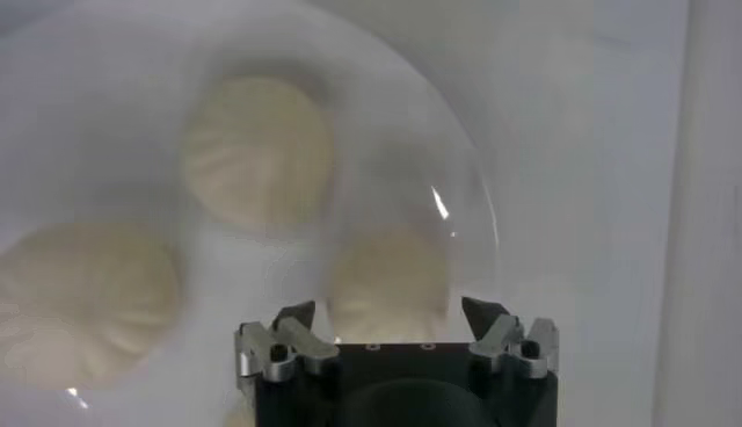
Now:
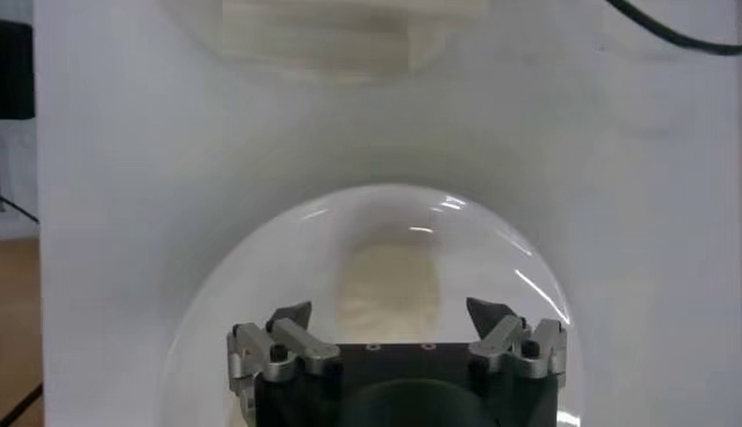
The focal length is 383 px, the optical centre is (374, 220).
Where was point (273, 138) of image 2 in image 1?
out of view
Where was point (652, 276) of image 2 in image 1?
[582, 193]
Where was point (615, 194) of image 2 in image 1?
[554, 91]
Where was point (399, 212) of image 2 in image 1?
[287, 36]
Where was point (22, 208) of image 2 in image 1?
out of view
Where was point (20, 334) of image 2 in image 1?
out of view
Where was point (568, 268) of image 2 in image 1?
[494, 166]
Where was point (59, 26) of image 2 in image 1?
out of view
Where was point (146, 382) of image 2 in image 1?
out of view
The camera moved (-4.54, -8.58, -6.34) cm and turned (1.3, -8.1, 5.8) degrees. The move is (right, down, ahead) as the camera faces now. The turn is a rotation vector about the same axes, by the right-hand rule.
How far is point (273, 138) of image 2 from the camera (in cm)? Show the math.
In image 1: out of view, so can't triangulate
Depth ≈ 28.3 cm
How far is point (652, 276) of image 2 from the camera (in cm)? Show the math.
In image 1: (582, 193)
Lens distortion: small
With the camera's turn undone = (582, 193) rotated by (-1.3, 8.1, -5.8) degrees = (654, 174)
Shift in y = 174 − 276 = -102 px
Pixels from centre = 174 − 220 = -46 px
Depth = (focal length × move down − pixels from centre × move ahead) ÷ shift = (383 × (-8.58) − (-46) × (-6.34)) ÷ (-102) = (-3286.14 − 291.64) ÷ (-102) = -3577.78 ÷ (-102) = 35.1 cm
